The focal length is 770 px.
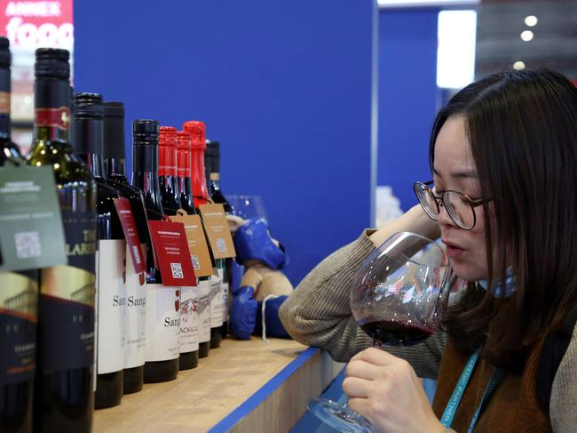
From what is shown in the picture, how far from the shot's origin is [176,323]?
44.6 inches

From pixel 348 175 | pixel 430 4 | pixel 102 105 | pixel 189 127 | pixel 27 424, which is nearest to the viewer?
pixel 27 424

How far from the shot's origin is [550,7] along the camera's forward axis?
6887 millimetres

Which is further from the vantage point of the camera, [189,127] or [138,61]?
[138,61]

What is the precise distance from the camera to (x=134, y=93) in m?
2.19

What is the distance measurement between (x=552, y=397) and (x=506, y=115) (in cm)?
42

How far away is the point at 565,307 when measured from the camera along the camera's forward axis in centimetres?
114

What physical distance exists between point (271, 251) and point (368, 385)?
65 centimetres

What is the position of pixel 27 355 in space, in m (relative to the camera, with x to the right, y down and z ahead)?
(-0.23, 0.12, 0.67)

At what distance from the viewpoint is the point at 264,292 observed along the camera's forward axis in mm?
1692

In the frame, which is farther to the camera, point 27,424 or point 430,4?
point 430,4

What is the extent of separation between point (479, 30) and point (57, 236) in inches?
270

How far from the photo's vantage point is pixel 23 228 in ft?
2.06

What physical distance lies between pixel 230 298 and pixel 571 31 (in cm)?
612

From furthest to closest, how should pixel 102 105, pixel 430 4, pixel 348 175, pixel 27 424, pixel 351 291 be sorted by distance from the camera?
pixel 430 4
pixel 348 175
pixel 351 291
pixel 102 105
pixel 27 424

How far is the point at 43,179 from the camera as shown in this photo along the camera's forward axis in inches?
25.7

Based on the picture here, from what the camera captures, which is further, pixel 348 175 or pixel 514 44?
pixel 514 44

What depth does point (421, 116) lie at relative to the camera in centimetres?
652

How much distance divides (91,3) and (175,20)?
0.85 feet

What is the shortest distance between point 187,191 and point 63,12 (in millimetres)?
3402

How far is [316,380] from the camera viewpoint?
4.96 ft

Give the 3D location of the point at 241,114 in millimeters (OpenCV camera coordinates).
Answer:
(-130, -284, 2137)

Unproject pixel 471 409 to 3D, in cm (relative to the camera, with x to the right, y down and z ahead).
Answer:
(32, 34, 135)
